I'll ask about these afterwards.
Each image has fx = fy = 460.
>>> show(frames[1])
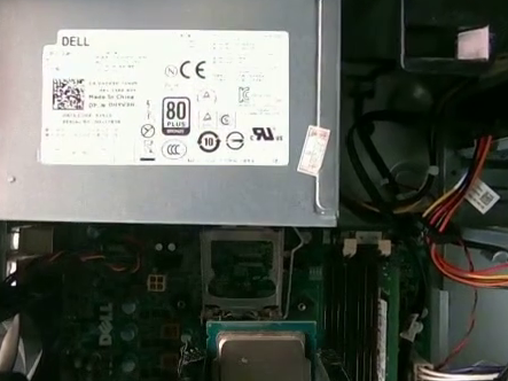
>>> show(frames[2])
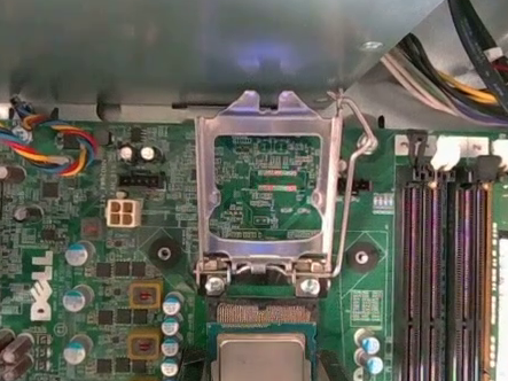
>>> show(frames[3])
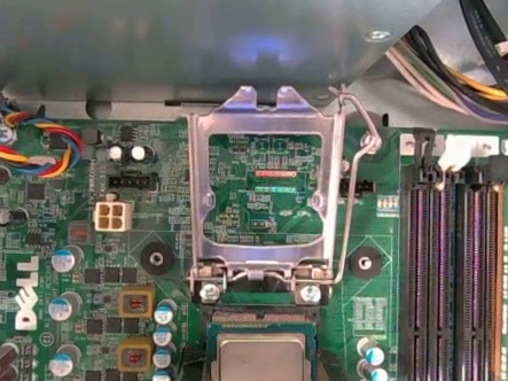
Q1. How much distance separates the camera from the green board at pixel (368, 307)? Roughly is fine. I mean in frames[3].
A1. 167 millimetres.

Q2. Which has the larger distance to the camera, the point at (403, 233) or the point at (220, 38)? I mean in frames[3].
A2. The point at (403, 233).

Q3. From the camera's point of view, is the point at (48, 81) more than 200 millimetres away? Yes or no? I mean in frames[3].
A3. No.

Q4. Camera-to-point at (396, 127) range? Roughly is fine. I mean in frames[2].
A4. 188 millimetres.

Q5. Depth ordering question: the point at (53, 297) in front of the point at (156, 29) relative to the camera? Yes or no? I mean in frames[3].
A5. No.

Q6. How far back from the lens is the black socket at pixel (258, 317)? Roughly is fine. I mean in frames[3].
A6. 157 millimetres.

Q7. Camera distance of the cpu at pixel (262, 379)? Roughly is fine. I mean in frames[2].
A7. 155 millimetres.

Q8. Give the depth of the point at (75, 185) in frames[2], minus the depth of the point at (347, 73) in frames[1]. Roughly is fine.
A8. -127 millimetres.

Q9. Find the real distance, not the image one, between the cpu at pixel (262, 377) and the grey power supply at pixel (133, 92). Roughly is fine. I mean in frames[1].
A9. 103 millimetres.

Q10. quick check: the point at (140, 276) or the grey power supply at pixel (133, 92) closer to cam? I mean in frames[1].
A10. The grey power supply at pixel (133, 92).

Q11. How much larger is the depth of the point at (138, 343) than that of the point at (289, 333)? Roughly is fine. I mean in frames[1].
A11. 119 millimetres.

